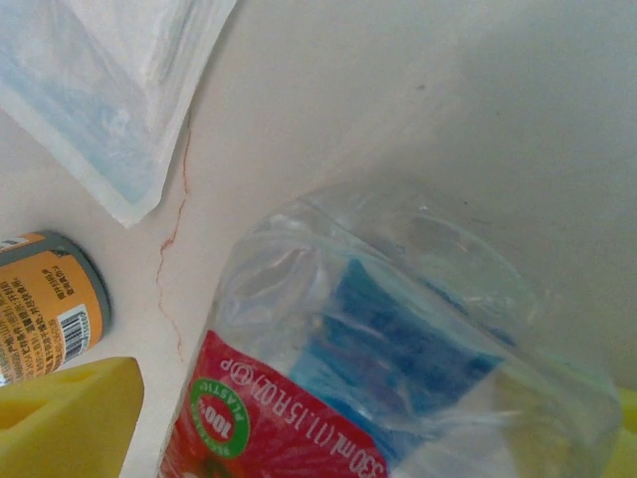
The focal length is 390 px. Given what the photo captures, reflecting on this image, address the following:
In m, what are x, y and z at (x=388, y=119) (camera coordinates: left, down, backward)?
(-0.016, -0.026, -0.084)

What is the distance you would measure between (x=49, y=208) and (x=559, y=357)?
0.17 metres

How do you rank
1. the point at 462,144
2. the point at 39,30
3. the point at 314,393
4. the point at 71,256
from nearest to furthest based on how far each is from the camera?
the point at 314,393 < the point at 462,144 < the point at 39,30 < the point at 71,256

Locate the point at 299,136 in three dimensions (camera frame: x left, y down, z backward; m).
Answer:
(0.004, -0.025, -0.095)

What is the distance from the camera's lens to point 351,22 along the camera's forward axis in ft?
0.27

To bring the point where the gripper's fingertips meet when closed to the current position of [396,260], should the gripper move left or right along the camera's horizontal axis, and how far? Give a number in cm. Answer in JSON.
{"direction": "right", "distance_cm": 1.8}

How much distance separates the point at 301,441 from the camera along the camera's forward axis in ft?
0.18

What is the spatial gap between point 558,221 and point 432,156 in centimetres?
2.8

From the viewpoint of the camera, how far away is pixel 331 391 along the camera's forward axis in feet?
0.19

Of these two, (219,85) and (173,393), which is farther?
(173,393)

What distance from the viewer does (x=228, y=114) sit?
0.10 meters

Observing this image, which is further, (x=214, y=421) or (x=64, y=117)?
(x=64, y=117)

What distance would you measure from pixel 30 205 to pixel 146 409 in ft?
0.32

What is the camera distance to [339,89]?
3.40 inches

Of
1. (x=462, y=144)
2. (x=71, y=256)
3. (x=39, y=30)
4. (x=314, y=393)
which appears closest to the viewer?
(x=314, y=393)

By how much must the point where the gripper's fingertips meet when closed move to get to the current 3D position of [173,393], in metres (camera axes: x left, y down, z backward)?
(0.058, 0.028, -0.061)

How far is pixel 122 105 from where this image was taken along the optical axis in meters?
0.11

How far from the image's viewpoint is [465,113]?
7.7 centimetres

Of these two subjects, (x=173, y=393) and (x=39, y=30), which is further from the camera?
(x=173, y=393)

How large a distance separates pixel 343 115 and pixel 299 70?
0.58 inches

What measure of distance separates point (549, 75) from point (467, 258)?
0.04 metres

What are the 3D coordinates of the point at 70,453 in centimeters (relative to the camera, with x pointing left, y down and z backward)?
(4.4, 3.8, -6.9)

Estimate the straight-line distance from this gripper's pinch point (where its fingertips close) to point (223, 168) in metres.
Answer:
0.06

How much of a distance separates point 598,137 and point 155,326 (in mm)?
143

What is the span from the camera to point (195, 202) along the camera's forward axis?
0.380 ft

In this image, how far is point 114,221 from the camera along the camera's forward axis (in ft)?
0.44

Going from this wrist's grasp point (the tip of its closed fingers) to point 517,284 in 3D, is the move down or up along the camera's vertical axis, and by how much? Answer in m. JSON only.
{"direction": "up", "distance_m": 0.024}
